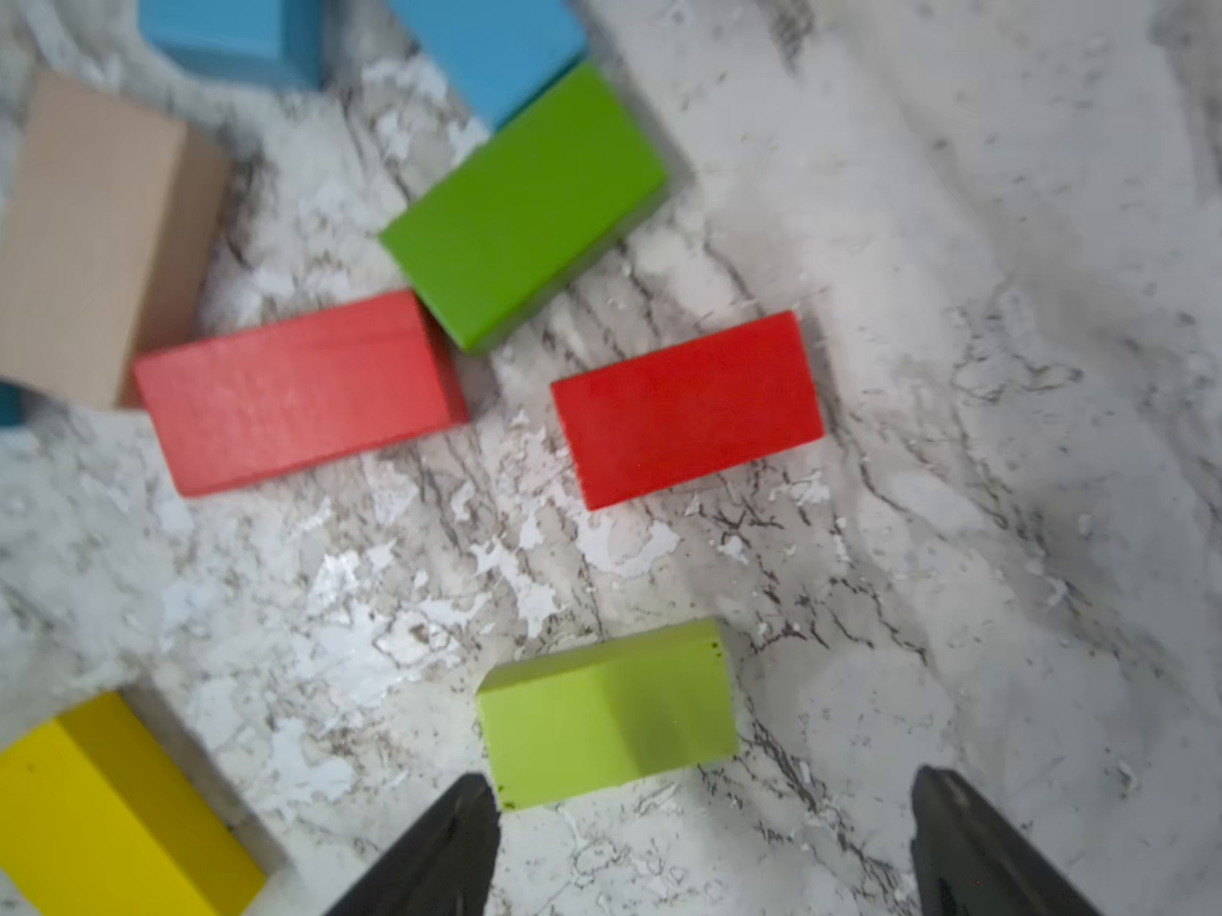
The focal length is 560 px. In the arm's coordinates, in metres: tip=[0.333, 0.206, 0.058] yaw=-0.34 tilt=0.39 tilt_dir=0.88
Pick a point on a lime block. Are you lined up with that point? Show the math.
Lime block: pixel (608, 713)
Going straight down, the gripper lands at: (671, 696)
Offset right in the image ≈ -0.015 m
Offset up in the image ≈ -0.004 m
Image right, in the arm's axes = (cos(yaw), sin(yaw)) = (cos(-0.34), sin(-0.34)) = (0.943, -0.333)
Image up, in the arm's axes = (-sin(yaw), cos(yaw)) = (0.333, 0.943)
Move = offset right · image right + offset up · image up = -0.015 · (0.943, -0.333) + (-0.004) · (0.333, 0.943) = (-0.015, 0.001) m
Goal = tip + move = (0.333, 0.206) + (-0.015, 0.001) = (0.318, 0.207) m
Distance to move = √((-0.015)² + 0.001²) = 0.015 m
Lined up (within 0.02 m)? 0.015 < 0.02, so yes
